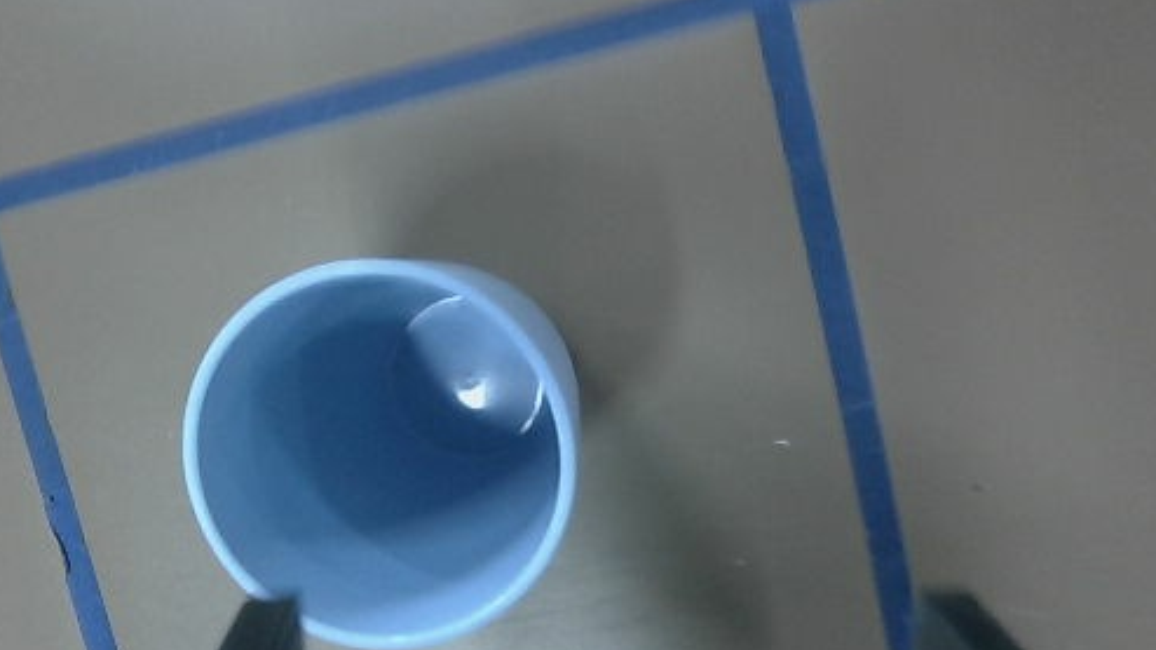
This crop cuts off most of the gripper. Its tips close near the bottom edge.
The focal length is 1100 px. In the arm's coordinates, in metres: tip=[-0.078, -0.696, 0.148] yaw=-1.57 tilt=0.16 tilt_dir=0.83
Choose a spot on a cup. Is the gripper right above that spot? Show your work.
Cup: at (381, 439)
Spot straight below the gripper: (644, 441)
Error right in the image ≈ -0.072 m
Error up in the image ≈ 0.003 m
Image right, in the arm's axes = (cos(yaw), sin(yaw)) = (cos(-1.57), sin(-1.57)) = (0.001, -1.000)
Image up, in the arm's axes = (-sin(yaw), cos(yaw)) = (1.000, 0.001)
Move = error right · image right + error up · image up = -0.072 · (0.001, -1.000) + 0.003 · (1.000, 0.001) = (0.003, 0.072) m
Target = tip + move = (-0.078, -0.696) + (0.003, 0.072) = (-0.075, -0.624) m
Length of the move = √(0.003² + 0.072²) = 0.072 m
Lined up (within 0.02 m)? 0.072 ≥ 0.02, so no
